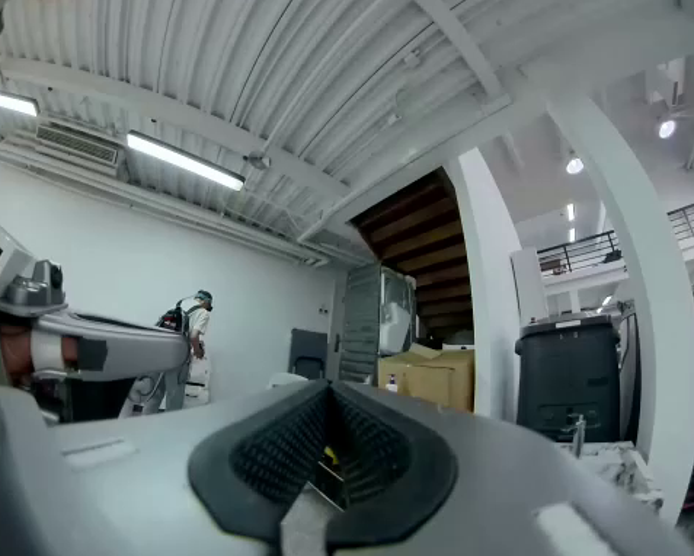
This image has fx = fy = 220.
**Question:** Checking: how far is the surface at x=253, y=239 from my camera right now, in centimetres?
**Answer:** 286.0

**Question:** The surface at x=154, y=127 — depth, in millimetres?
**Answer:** 1438

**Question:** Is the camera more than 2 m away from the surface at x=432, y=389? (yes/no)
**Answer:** no

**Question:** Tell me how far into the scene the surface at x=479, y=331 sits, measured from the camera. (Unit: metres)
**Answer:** 1.171

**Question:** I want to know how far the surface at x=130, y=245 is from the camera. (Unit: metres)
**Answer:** 2.074

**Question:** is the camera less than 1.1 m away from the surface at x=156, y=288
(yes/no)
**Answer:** no

